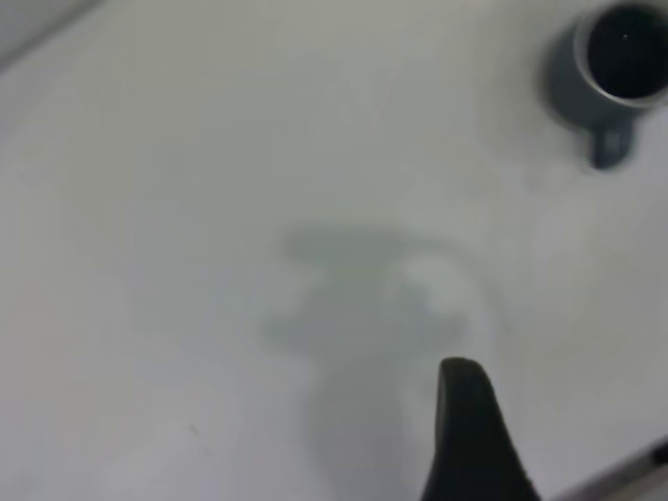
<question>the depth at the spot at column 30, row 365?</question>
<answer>Approximately 580 mm.</answer>
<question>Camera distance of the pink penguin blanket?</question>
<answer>No pink penguin blanket in this image.</answer>
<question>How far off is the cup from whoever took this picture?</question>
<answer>Approximately 486 mm.</answer>
